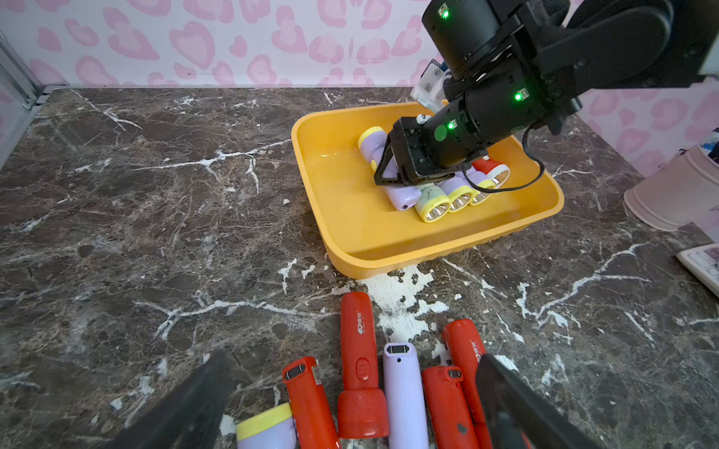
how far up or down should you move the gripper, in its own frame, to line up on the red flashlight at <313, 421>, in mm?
147 millimeters down
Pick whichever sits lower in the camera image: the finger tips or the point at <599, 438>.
the point at <599, 438>
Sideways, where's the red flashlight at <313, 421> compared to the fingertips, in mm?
32 millimeters left
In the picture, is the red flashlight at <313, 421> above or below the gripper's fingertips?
below
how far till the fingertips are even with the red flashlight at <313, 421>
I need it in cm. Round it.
6 centimeters
